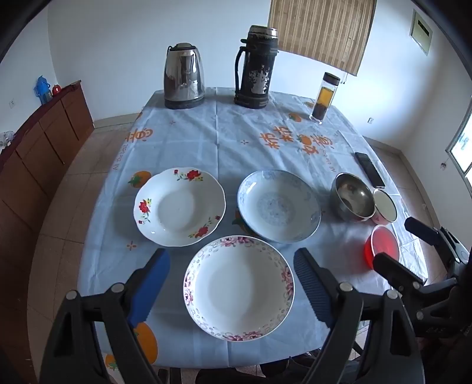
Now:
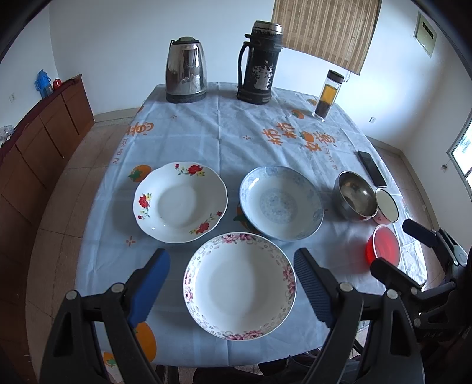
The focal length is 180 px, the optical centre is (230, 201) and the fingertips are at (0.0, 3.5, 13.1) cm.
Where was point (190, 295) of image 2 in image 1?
[190, 298]
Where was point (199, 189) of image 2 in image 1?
[198, 193]
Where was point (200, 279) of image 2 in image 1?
[200, 281]
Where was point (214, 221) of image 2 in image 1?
[212, 225]
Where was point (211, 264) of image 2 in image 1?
[211, 267]
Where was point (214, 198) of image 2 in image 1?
[212, 202]
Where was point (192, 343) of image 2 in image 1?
[192, 344]
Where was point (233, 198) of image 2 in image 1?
[231, 202]
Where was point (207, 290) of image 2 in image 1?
[207, 293]
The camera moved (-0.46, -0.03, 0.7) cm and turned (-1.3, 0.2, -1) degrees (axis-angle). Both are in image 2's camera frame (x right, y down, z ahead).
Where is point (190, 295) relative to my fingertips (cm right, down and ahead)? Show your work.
In image 1: (190, 298)
Lens distortion: too large to triangulate
Depth ≈ 23.6 cm
Right of the camera ≈ -6.0 cm
Down from the camera ≈ 13.9 cm
Offset = (right, down, depth) - fingertips = (-6.0, 13.9, 23.6) - (0.0, 3.5, 13.1) = (-6.0, 10.4, 10.5) cm
Between the fingers? no
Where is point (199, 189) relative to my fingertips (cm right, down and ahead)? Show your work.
In image 1: (198, 193)
Lens distortion: small
Corrected for the turn = (198, 193) rotated by (1.3, -0.2, 1) degrees = (197, 188)
Disparity in x = 197 - 199 = -2 px, too small to triangulate
Depth ≈ 35.9 cm
Right of the camera ≈ -6.4 cm
Down from the camera ≈ -2.6 cm
Offset = (right, down, depth) - fingertips = (-6.4, -2.6, 35.9) - (0.0, 3.5, 13.1) = (-6.4, -6.1, 22.8) cm
Between the fingers? no
